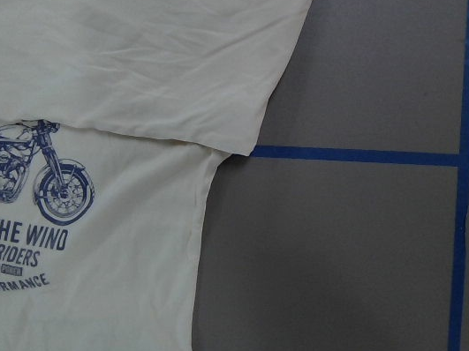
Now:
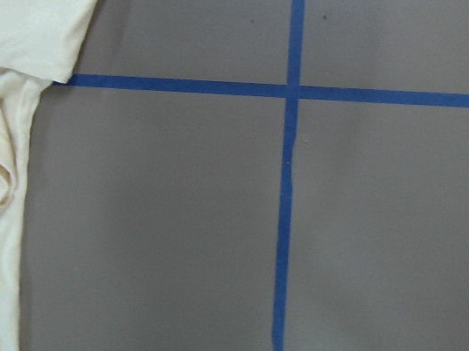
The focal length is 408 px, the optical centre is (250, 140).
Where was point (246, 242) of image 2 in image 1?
[421, 305]
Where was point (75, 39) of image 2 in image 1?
[261, 116]
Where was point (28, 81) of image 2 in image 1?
[213, 154]
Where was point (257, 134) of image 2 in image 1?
[431, 201]
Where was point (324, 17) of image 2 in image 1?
out of view
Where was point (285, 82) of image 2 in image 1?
[458, 151]
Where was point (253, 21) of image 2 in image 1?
[426, 94]
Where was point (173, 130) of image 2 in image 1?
[349, 198]
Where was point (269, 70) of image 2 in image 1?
[443, 140]
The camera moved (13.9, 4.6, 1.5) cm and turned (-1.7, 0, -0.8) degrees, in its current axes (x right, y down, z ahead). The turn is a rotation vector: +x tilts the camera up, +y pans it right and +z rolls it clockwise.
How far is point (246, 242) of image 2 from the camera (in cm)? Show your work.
Same point in image 1: (421, 305)
Lens distortion: small
Without the rotation = (421, 305) rotated by (1.7, 0, 0.8) degrees = (417, 293)
Disparity in x = 417 - 246 = 171 px
Pixels from centre = 417 - 250 = 167 px
Depth = (focal length * move right - pixels from centre * move ahead) / disparity = (408 * 13.9 - 167 * 1.5) / 171 = (5671.2 - 250.5) / 171 = 5420.7 / 171 = 31.7 cm
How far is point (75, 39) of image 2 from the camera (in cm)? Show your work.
Same point in image 1: (261, 116)
Lens distortion: small
Without the rotation = (261, 116) rotated by (1.7, 0, 0.8) degrees = (261, 104)
Disparity in x = 261 - 75 = 186 px
Pixels from centre = 261 - 250 = 11 px
Depth = (focal length * move right - pixels from centre * move ahead) / disparity = (408 * 13.9 - 11 * 1.5) / 186 = (5671.2 - 16.5) / 186 = 5654.7 / 186 = 30.4 cm
